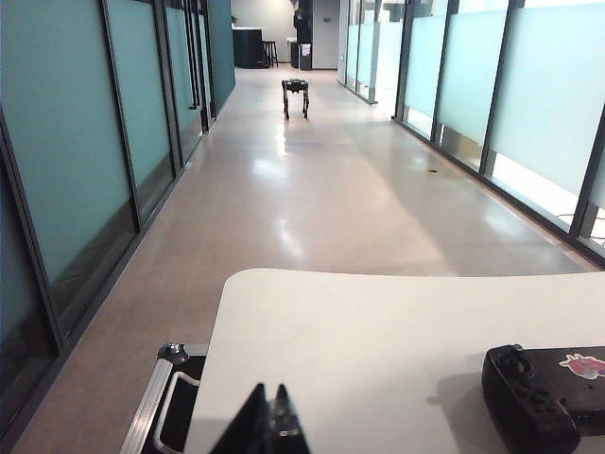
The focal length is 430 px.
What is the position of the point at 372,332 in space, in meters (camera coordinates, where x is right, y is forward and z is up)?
(0.072, 0.494, -0.120)

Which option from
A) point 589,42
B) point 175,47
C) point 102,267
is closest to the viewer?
point 102,267

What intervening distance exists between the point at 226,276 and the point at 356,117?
12.921ft

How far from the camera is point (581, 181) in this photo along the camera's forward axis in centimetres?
220.1

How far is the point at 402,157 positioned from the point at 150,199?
7.342ft

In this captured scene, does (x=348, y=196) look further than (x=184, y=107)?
No

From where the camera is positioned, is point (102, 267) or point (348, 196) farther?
point (348, 196)

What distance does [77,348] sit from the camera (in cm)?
150.0

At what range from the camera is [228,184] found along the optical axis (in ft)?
10.176

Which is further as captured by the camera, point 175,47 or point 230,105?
point 230,105

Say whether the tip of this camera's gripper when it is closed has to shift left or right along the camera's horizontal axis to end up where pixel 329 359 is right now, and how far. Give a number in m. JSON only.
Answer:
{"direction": "right", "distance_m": 0.029}

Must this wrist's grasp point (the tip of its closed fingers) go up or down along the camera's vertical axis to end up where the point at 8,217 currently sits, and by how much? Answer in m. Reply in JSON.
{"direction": "up", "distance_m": 0.067}

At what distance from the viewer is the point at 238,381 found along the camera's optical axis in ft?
1.380

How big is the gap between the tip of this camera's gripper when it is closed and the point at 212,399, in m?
0.338

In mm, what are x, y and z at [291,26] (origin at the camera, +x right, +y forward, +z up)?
(-289, 6556, 3076)

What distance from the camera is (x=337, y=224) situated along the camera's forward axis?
2.492 metres

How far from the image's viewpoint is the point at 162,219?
2.519m

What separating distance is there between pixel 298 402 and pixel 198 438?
92 mm

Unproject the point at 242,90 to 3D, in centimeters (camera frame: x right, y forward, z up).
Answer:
(-105.5, 665.2, 213.3)

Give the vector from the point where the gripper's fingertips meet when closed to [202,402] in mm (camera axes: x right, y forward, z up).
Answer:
(-90, 301, -122)

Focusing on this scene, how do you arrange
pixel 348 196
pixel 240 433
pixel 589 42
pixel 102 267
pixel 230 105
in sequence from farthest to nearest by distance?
pixel 230 105
pixel 348 196
pixel 589 42
pixel 102 267
pixel 240 433

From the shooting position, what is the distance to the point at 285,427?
0.082m

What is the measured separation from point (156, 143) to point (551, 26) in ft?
7.764

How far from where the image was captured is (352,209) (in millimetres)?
2695

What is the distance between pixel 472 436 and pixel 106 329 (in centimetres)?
153.2

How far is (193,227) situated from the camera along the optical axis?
2.428 metres

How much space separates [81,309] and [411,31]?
13.896 feet
